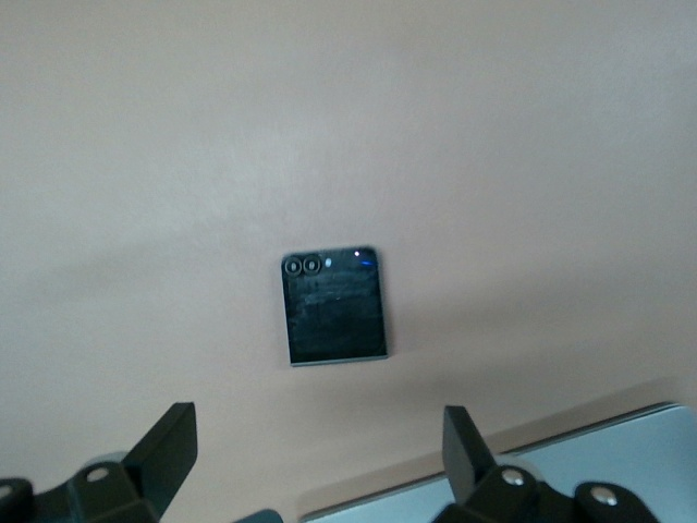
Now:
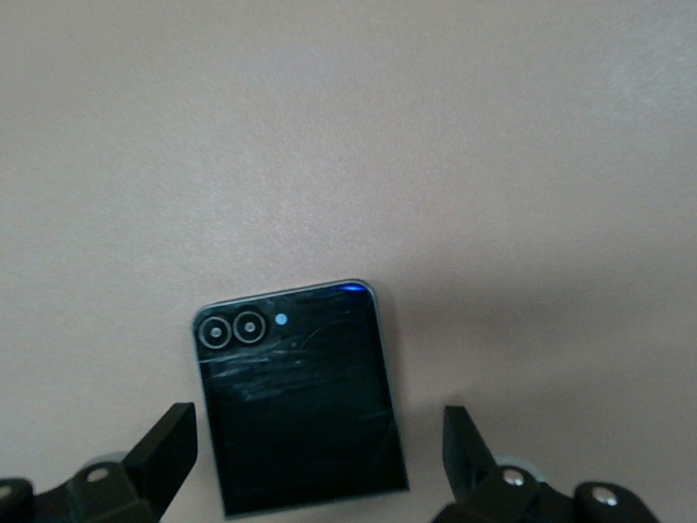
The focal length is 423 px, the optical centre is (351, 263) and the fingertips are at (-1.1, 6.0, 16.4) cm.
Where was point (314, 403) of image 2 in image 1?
[342, 307]
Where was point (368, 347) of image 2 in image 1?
[373, 280]
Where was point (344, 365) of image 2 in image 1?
[360, 288]
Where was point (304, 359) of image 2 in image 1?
[338, 284]
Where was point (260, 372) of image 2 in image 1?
[315, 289]
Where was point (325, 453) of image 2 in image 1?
[346, 333]
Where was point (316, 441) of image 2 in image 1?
[342, 327]
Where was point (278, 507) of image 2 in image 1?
[318, 360]
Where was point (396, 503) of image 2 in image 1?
[382, 364]
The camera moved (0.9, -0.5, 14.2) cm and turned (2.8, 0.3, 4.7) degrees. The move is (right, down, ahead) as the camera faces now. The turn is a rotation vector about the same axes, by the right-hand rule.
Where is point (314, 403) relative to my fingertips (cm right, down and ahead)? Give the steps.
Match in image 1: (342, 307)
Lens distortion: small
Without the rotation = (342, 307) rotated by (-2.8, -0.3, -4.7) degrees = (344, 329)
Disparity in y = 329 - 403 = -74 px
Pixels from centre = 329 - 263 = 66 px
Depth = (focal length * move down - pixels from centre * move ahead) / disparity = (423 * (-0.5) - 66 * 14.2) / (-74) = (-211.5 - 937.2) / (-74) = -1148.7 / (-74) = 15.5 cm
Right of the camera = (x - centre x) * depth / focal length = (314 - 351) * 15.5 / 423 = -1.4 cm
Down from the camera = (y - centre y) * depth / focal length = (403 - 263) * 15.5 / 423 = 5.1 cm
From the fingertips = (right, down, depth) - fingertips = (-1.4, 5.1, 15.5) - (-1.1, 6.0, 16.4) = (-0.3, -0.9, -0.9) cm
Would the fingertips close on that exact spot? yes
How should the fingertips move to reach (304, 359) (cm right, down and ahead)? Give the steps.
Match in image 1: (338, 284)
Lens distortion: small
Without the rotation = (338, 284) rotated by (-2.8, -0.3, -4.7) degrees = (338, 306)
Disparity in y = 306 - 359 = -53 px
Pixels from centre = 306 - 263 = 43 px
Depth = (focal length * move down - pixels from centre * move ahead) / disparity = (423 * (-0.5) - 43 * 14.2) / (-53) = (-211.5 - 610.6) / (-53) = -822.1 / (-53) = 15.5 cm
Right of the camera = (x - centre x) * depth / focal length = (304 - 351) * 15.5 / 423 = -1.7 cm
Down from the camera = (y - centre y) * depth / focal length = (359 - 263) * 15.5 / 423 = 3.5 cm
From the fingertips = (right, down, depth) - fingertips = (-1.7, 3.5, 15.5) - (-1.1, 6.0, 16.4) = (-0.6, -2.5, -0.9) cm
Would the fingertips close on that exact spot? no
